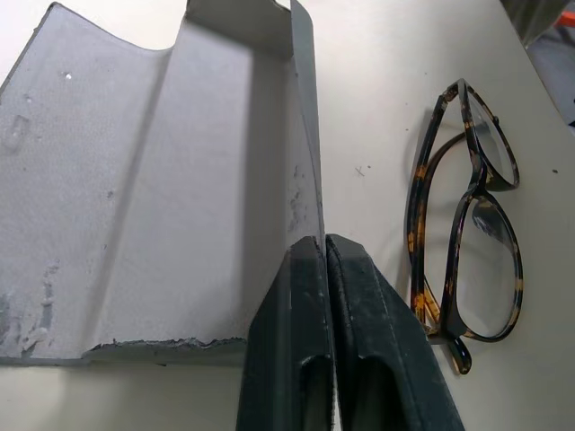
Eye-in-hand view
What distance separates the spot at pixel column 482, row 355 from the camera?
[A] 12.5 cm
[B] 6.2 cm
[A] 12.5 cm
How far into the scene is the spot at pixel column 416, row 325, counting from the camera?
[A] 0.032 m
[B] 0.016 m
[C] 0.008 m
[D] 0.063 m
[D] 0.063 m
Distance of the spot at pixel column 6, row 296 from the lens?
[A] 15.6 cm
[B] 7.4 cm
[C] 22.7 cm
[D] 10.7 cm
[D] 10.7 cm
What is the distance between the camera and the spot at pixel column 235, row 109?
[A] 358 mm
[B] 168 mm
[B] 168 mm
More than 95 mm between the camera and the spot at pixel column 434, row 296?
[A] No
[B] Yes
[B] Yes
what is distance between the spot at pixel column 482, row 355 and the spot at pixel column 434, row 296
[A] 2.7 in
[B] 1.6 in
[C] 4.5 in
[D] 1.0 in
[D] 1.0 in
